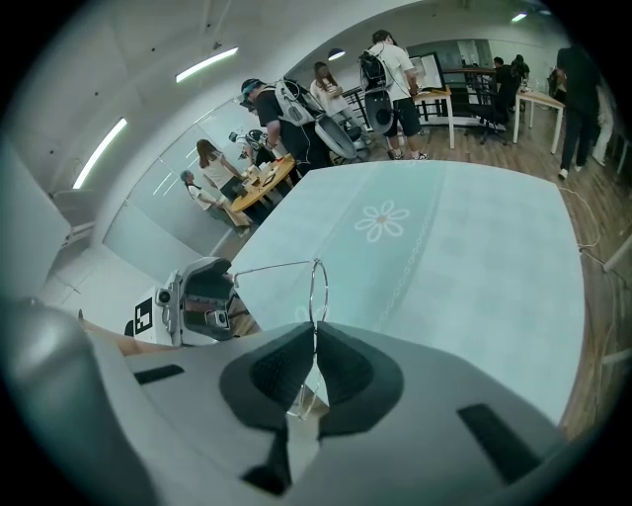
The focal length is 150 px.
Tell which is farther away: point <452, 245> or point <299, 307>. point <299, 307>
How far off is point <441, 302> from whoever took this picture (cm)? Digits only. 22.9
Roughly how far is point <427, 285> from point <219, 255> in the actual scene (cm)? Digits only. 360.1
Please report the distance between the lens and point <320, 311>. [cm] Digits only. 35.6
Estimate depth: point <427, 285>. [cm] Digits only. 26.1
i need the depth for point <253, 327>
[cm] Digits only. 140.1
How far into the scene is point <219, 255>, counting from the camera (cm)? Digits only. 298.4
